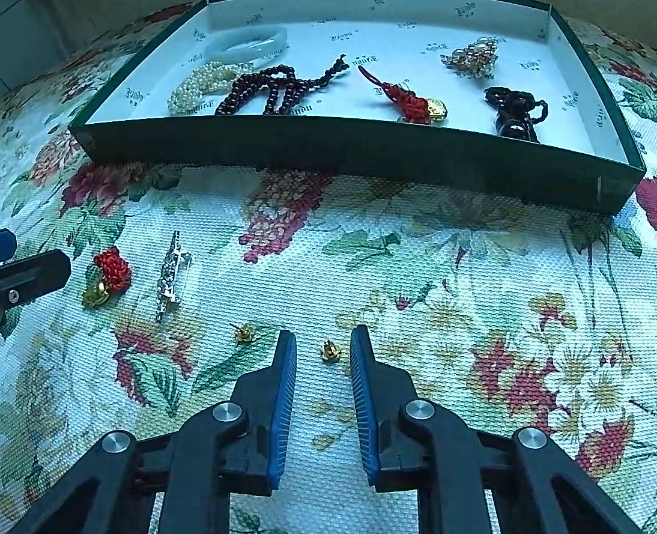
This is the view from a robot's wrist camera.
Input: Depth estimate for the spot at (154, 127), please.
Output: Roughly 170 mm from the viewpoint.
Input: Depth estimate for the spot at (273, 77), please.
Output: Roughly 224 mm from the viewpoint.
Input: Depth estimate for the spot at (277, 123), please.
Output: Roughly 153 mm from the viewpoint.
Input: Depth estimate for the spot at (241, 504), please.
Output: Roughly 108 mm from the viewpoint.
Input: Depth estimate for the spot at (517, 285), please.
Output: Roughly 137 mm from the viewpoint.
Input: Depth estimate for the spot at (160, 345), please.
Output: Roughly 143 mm from the viewpoint.
